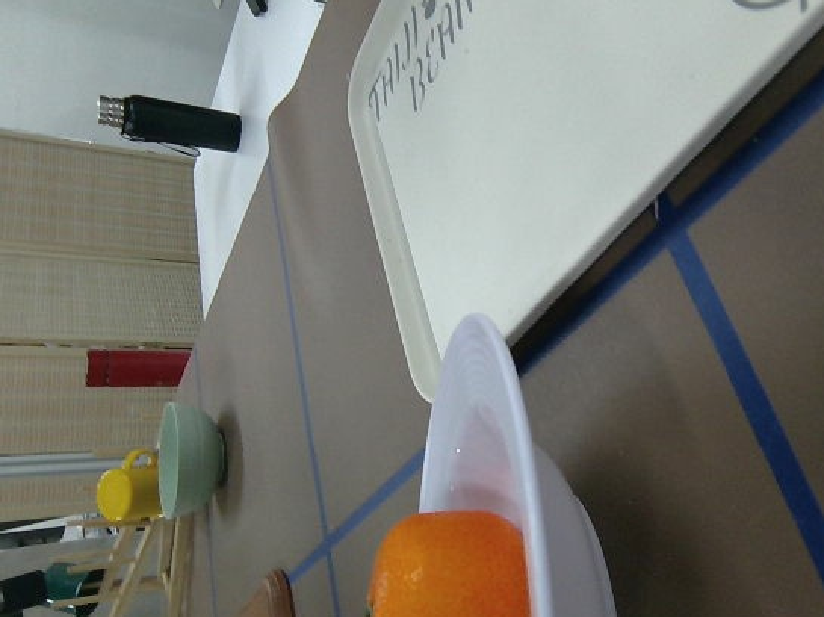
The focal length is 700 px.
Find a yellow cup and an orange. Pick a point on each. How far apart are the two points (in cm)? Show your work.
Yellow cup: pixel (126, 489), depth ≈ 88.7 cm
Orange: pixel (448, 584), depth ≈ 17.9 cm
Difference across the image ≈ 47.4 cm
Depth difference = 88.7 - 17.9 = 70.8 cm
Straight-line distance = √(difference across the image² + depth difference²) = √(47.4² + 70.8²) = 85.2 cm
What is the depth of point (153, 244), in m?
2.091
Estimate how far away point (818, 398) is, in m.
0.206
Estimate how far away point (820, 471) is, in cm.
20.4
